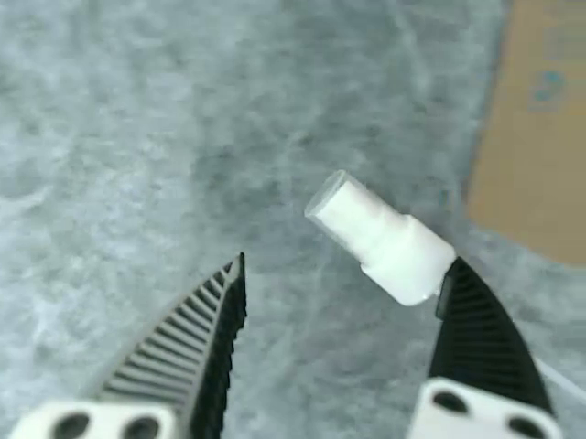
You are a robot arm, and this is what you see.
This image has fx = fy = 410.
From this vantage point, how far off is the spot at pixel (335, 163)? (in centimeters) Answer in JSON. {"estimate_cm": 13.2}
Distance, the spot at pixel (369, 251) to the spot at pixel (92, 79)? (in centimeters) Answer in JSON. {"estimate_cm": 9.7}
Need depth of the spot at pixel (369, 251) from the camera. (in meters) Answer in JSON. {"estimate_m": 0.124}
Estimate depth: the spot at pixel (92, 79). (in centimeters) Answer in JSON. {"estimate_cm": 12.3}
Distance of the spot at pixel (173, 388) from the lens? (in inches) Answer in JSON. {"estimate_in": 3.2}
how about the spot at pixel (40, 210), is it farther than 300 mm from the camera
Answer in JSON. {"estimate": false}
